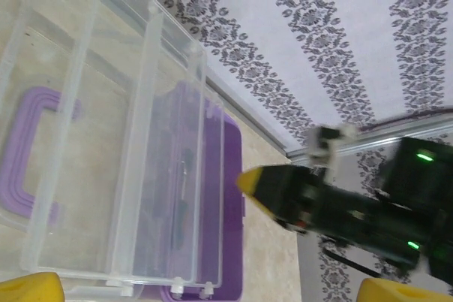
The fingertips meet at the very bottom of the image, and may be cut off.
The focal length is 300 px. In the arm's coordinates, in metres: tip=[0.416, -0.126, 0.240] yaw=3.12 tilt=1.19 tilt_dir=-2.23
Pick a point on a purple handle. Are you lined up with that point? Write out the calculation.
Purple handle: at (38, 98)
Going straight down, the gripper lands: left of the image
Error right in the image ≈ 0.015 m
Error up in the image ≈ 0.179 m
Image right, in the arm's axes = (cos(yaw), sin(yaw)) = (cos(3.12), sin(3.12)) = (-1.000, 0.022)
Image up, in the arm's axes = (-sin(yaw), cos(yaw)) = (-0.022, -1.000)
Move = error right * image right + error up * image up = 0.015 * (-1.000, 0.022) + 0.179 * (-0.022, -1.000) = (-0.019, -0.179) m
New position = tip + move = (0.416, -0.126) + (-0.019, -0.179) = (0.397, -0.305) m
Length of the move = sqrt((-0.019)^2 + (-0.179)^2) = 0.180 m
Lined up (within 0.02 m)? 0.180 >= 0.02, so no
